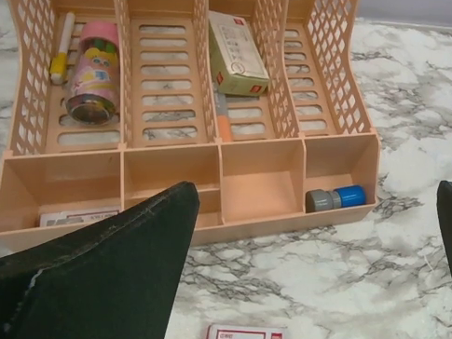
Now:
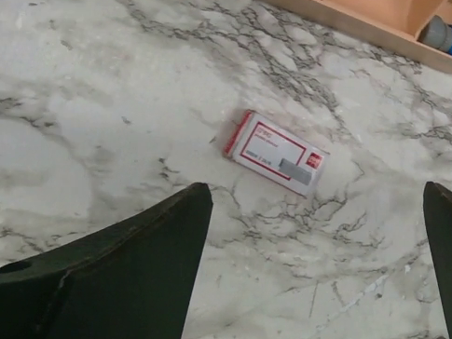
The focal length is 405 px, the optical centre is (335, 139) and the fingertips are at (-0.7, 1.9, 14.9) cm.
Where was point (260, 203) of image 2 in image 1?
out of view
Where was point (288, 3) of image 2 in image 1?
[211, 238]
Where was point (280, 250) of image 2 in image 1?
out of view
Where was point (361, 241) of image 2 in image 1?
out of view
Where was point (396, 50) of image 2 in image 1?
[308, 226]
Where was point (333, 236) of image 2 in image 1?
out of view
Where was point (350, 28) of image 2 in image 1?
[264, 230]
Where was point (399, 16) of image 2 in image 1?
[290, 204]
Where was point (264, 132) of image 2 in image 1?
[225, 336]
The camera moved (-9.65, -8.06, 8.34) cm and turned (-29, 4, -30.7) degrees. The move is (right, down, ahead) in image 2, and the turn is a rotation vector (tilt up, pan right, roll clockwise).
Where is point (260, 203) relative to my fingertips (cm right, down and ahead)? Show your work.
Match in image 1: out of view, so can't triangulate
Depth ≈ 30.1 cm
Right of the camera = (x - centre x) * depth / focal length = (260 - 335) * 30.1 / 405 = -5.6 cm
Down from the camera = (y - centre y) * depth / focal length = (203 - 139) * 30.1 / 405 = 4.8 cm
From the fingertips = (right, down, depth) - fingertips = (-5.6, 4.8, 30.1) - (-0.7, 1.9, 14.9) = (-4.9, 2.9, 15.2) cm
Between the fingers? no
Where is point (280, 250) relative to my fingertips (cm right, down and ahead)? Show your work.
Match in image 1: out of view, so can't triangulate
Depth ≈ 31.3 cm
Right of the camera = (x - centre x) * depth / focal length = (280 - 335) * 31.3 / 405 = -4.3 cm
Down from the camera = (y - centre y) * depth / focal length = (250 - 139) * 31.3 / 405 = 8.6 cm
From the fingertips = (right, down, depth) - fingertips = (-4.3, 8.6, 31.3) - (-0.7, 1.9, 14.9) = (-3.6, 6.7, 16.4) cm
Between the fingers? no
